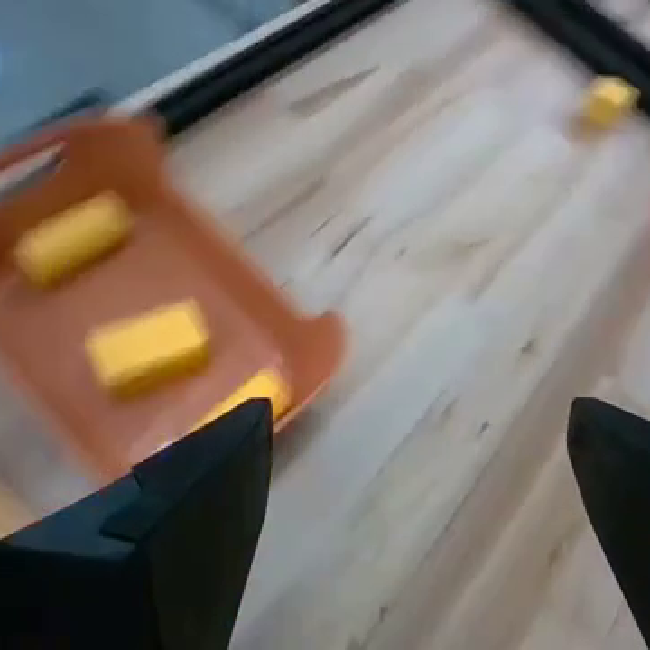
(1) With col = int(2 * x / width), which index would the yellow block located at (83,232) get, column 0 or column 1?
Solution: column 0
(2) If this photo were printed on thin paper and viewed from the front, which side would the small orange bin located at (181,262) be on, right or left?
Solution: left
